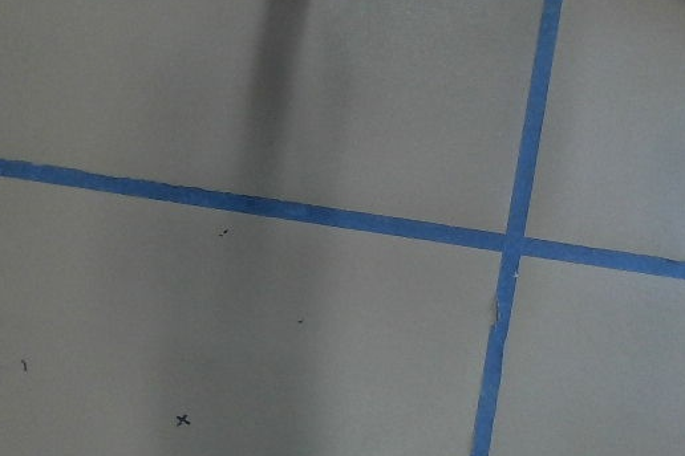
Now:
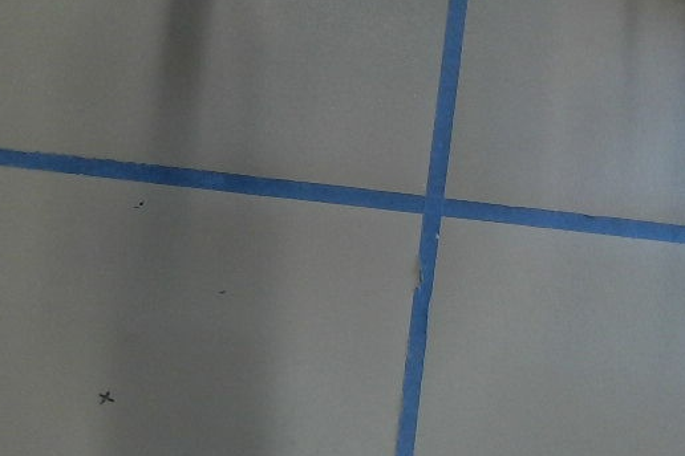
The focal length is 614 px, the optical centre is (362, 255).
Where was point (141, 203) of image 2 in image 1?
[225, 231]
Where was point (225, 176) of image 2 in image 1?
[307, 208]
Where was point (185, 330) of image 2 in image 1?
[262, 357]
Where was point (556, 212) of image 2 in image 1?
[638, 256]
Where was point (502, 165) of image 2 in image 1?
[584, 206]
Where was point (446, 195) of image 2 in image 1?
[526, 234]
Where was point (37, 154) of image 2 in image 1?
[127, 180]
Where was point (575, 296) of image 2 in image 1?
[653, 341]
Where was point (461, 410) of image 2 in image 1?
[532, 450]
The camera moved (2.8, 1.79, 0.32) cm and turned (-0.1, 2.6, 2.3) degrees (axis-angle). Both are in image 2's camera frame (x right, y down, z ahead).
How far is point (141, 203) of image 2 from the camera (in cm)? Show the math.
Match in image 1: (225, 231)
Lens distortion: small
Without the rotation = (225, 231) rotated by (0.1, -2.6, -2.3) degrees = (195, 236)
Parallax in x = 195 - 141 = 54 px
Pixels from centre = 195 - 362 = -167 px
Depth = (focal length * move right - pixels from centre * move ahead) / parallax = (614 * 2.8 - (-167) * 0.32) / 54 = (1719.2 - (-53.44)) / 54 = 1772.64 / 54 = 32.8 cm
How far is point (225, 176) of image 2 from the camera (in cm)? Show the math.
Match in image 1: (307, 208)
Lens distortion: small
Without the rotation = (307, 208) rotated by (0.1, -2.6, -2.3) degrees = (277, 209)
Parallax in x = 277 - 225 = 52 px
Pixels from centre = 277 - 362 = -85 px
Depth = (focal length * move right - pixels from centre * move ahead) / parallax = (614 * 2.8 - (-85) * 0.32) / 52 = (1719.2 - (-27.2)) / 52 = 1746.4 / 52 = 33.6 cm
